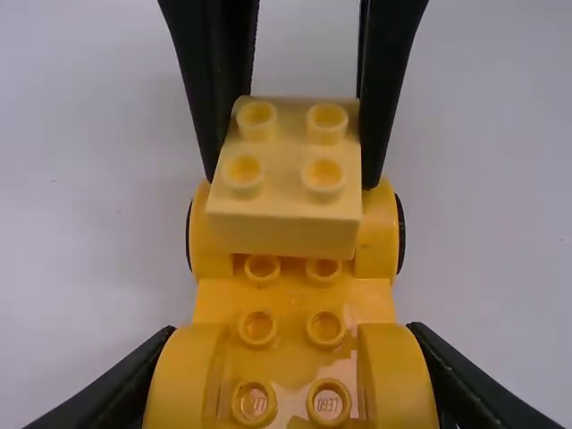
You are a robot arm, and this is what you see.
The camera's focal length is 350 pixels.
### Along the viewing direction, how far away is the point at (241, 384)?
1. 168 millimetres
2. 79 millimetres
2.

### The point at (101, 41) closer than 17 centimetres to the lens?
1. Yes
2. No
2.

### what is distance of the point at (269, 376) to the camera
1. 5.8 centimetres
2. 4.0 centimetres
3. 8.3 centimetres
3.

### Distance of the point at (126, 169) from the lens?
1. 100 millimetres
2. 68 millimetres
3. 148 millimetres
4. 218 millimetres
3.

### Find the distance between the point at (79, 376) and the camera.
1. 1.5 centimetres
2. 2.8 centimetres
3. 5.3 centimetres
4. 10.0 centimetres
4.

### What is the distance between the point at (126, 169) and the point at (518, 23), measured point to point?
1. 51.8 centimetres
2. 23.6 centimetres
2.

